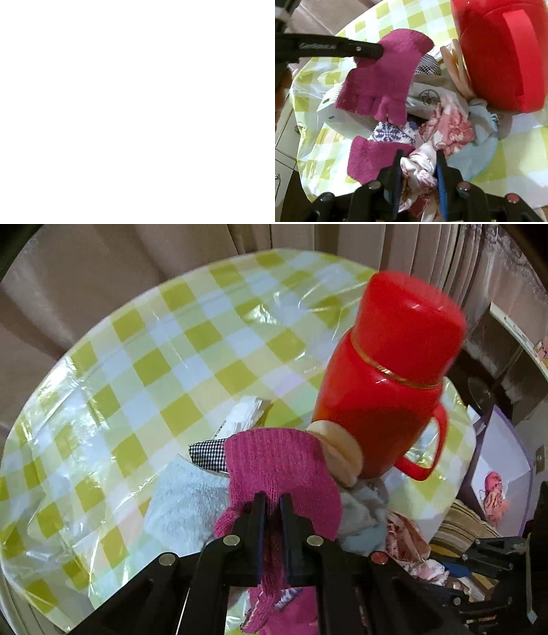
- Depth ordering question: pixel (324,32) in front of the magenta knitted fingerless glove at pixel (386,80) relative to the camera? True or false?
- False.
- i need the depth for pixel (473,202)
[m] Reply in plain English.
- The camera is 0.061m from pixel (473,202).
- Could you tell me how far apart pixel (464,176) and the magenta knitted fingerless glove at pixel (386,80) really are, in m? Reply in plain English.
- The distance is about 0.145m.
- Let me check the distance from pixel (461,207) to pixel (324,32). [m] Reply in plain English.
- I'd say 0.843m.
